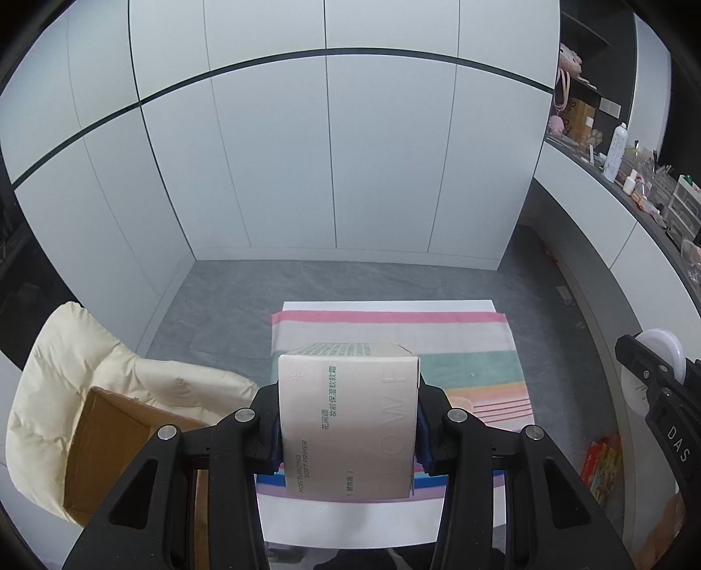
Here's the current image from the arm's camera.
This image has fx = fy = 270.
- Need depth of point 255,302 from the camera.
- It's about 124 centimetres away.
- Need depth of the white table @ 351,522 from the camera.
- It's about 34 centimetres away.
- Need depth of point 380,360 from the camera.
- It's about 8 centimetres away.
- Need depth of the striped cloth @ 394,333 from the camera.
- It's about 59 centimetres away.
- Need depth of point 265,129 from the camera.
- It's about 89 centimetres away.
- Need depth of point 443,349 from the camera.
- It's about 56 centimetres away.
